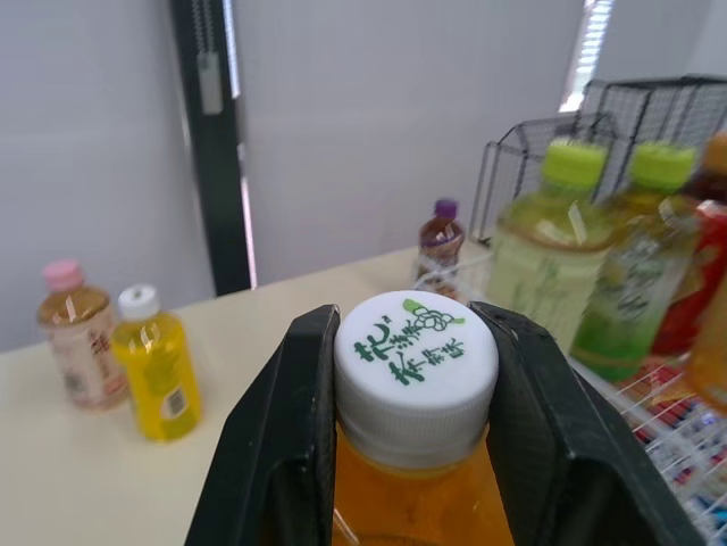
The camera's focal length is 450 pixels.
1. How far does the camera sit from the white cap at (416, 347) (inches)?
3 inches
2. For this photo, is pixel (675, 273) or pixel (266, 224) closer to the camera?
pixel (675, 273)
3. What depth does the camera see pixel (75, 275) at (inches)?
16 inches
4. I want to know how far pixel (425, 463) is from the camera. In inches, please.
3 inches
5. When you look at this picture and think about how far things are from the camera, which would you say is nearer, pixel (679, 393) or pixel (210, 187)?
pixel (679, 393)
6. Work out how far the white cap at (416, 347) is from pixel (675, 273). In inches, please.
9 inches
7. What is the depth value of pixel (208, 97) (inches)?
25 inches
